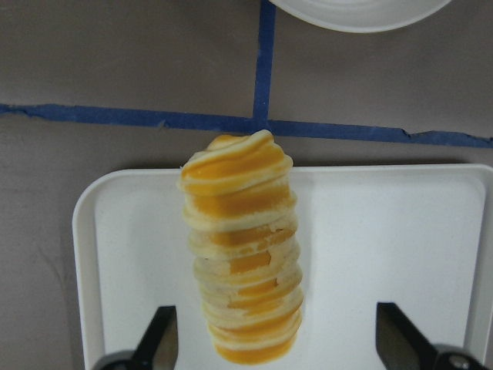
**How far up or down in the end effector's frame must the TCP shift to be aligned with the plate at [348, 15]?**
153 mm up

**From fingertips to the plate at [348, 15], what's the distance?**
around 177 mm

